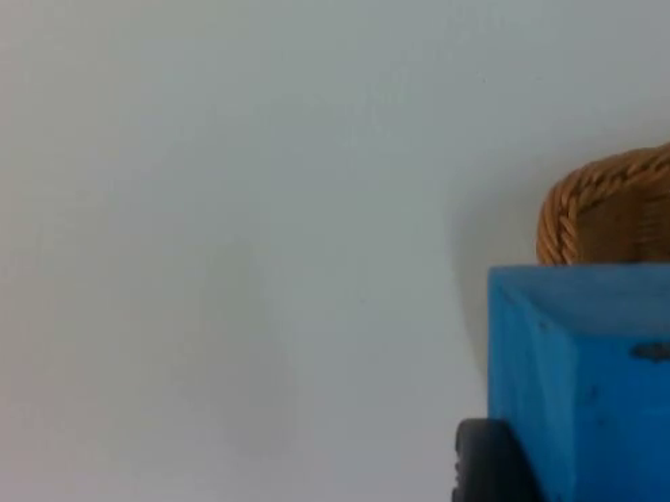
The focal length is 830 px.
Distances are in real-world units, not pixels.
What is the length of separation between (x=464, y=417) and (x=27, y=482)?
0.183 m

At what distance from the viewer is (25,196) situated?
38.9cm

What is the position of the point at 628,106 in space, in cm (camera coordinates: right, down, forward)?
(14.4, -7.1, 40.5)

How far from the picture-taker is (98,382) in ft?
1.182

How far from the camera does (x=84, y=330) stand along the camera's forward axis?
36.8cm

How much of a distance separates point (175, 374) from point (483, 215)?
157 mm

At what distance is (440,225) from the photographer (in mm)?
385

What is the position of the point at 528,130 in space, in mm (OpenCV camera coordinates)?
(94, -59, 401)

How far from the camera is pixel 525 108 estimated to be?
405 millimetres

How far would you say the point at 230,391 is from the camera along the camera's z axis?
35.9 cm

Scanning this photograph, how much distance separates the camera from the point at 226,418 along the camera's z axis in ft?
1.165

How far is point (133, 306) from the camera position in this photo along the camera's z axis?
37.1 cm

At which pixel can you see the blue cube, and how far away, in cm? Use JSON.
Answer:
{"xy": [642, 410], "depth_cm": 7.7}

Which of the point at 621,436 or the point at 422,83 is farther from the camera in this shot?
the point at 422,83

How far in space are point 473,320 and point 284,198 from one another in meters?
0.104

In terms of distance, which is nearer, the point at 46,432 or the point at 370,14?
the point at 46,432

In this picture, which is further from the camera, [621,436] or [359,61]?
[359,61]

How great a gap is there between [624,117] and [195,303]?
224 mm
